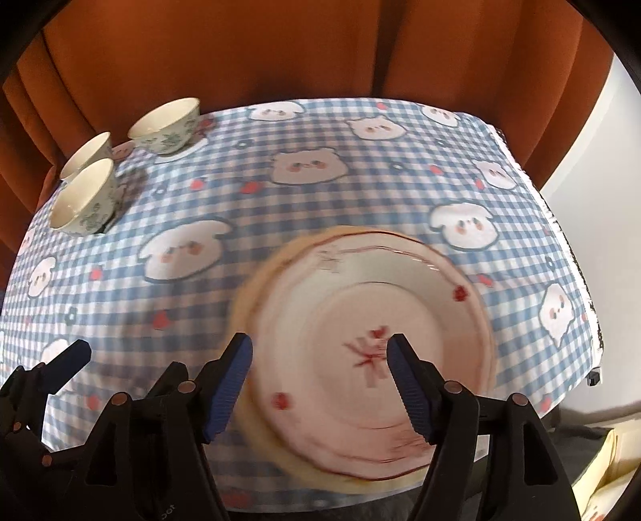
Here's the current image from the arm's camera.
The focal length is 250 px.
Question: Report the depth value at the pale yellow plate located at (x=250, y=296).
Answer: 0.172 m

Question: Estimate the distance between the camera and point (x=431, y=417).
Answer: 0.065 m

Question: distance from camera to point (x=383, y=320)?
Answer: 0.182 m

Question: Give me the range from the camera to point (x=277, y=244).
Answer: 0.242 m

